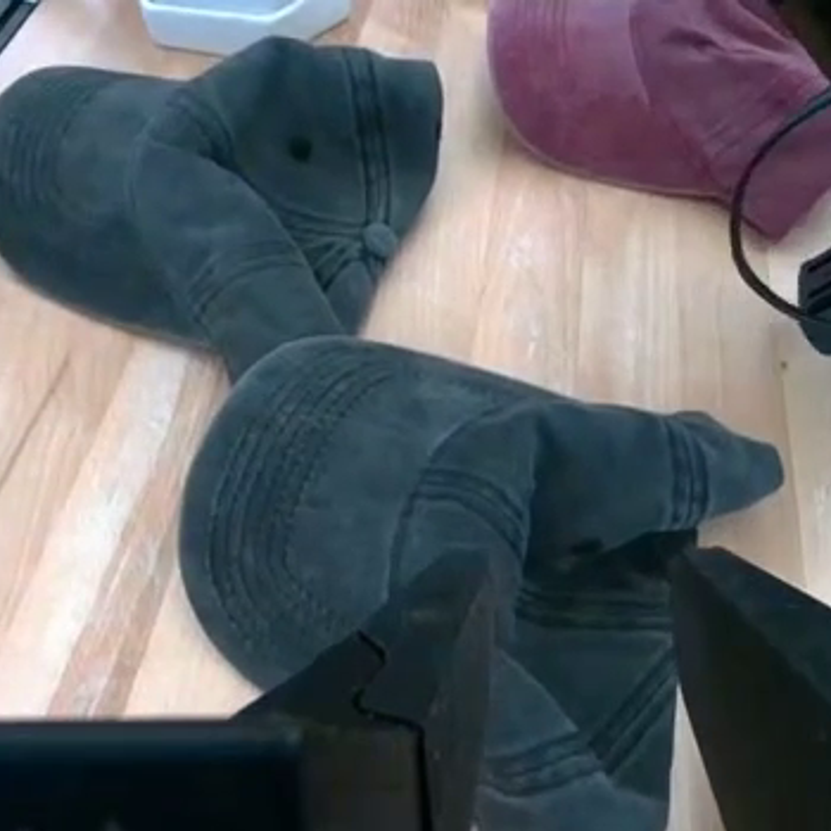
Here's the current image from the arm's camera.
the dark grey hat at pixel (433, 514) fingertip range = 0.135 metres
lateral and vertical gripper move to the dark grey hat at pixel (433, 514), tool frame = left 0.034 metres, down 0.052 metres
